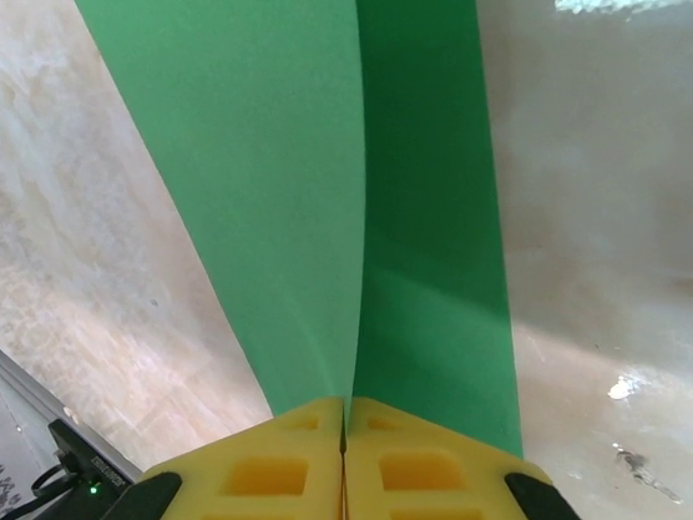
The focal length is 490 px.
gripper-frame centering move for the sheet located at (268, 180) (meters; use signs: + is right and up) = (-0.02, 0.03)
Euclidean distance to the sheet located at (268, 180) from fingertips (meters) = 0.06
